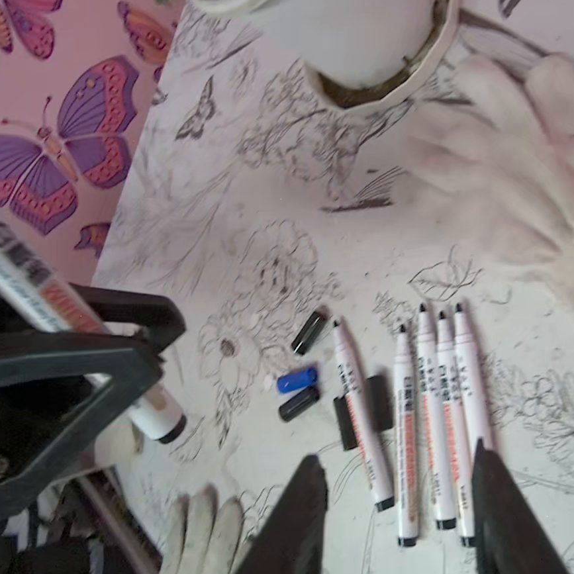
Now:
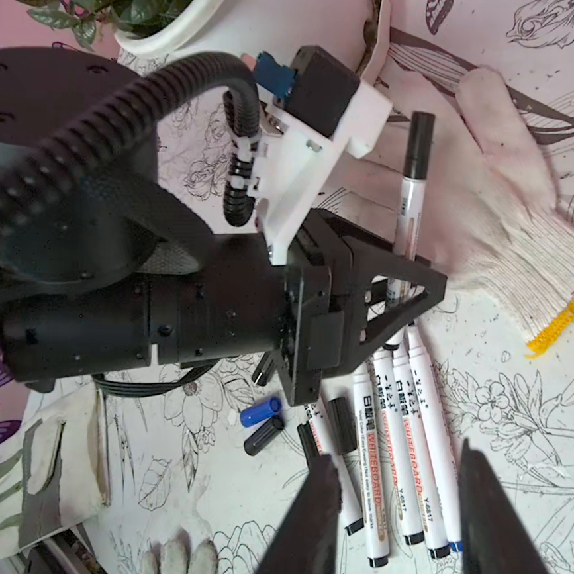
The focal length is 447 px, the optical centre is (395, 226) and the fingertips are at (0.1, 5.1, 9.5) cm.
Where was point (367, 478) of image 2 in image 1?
[401, 458]
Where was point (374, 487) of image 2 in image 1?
[408, 468]
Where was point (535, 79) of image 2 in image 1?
out of view
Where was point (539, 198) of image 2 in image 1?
out of view
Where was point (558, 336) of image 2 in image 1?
out of view
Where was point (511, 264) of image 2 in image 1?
[572, 260]
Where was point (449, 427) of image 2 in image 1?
[491, 418]
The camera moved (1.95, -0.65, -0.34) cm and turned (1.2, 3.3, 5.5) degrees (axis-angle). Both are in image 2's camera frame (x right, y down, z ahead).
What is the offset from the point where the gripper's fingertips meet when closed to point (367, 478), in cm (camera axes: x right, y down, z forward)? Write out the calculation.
In image 1: (401, 458)
Lens distortion: small
Corrected for the turn = (401, 458) rotated by (-1.2, -3.3, -5.5) degrees = (398, 469)
Disparity in x = 398 - 367 = 31 px
Pixels from centre = 398 - 395 = 3 px
Depth = (focal length · move right - pixels from centre · move ahead) / disparity = (447 · 1.95 - 3 · (-0.34)) / 31 = (871.65 - (-1.02)) / 31 = 872.67 / 31 = 28.2 cm
Right of the camera ≈ -1.8 cm
Down from the camera ≈ 14.8 cm
Offset = (right, down, depth) - fingertips = (-1.8, 14.8, 28.2) - (0.1, 5.1, 9.5) = (-1.9, 9.7, 18.7) cm
Between the fingers? no
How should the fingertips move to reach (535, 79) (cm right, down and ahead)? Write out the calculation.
In image 1: out of view, so can't triangulate
Estimated depth ≈ 29.4 cm
Right of the camera ≈ 9.2 cm
Down from the camera ≈ -9.0 cm
Offset = (right, down, depth) - fingertips = (9.2, -9.0, 29.4) - (0.1, 5.1, 9.5) = (9.1, -14.1, 19.9) cm
Between the fingers? no
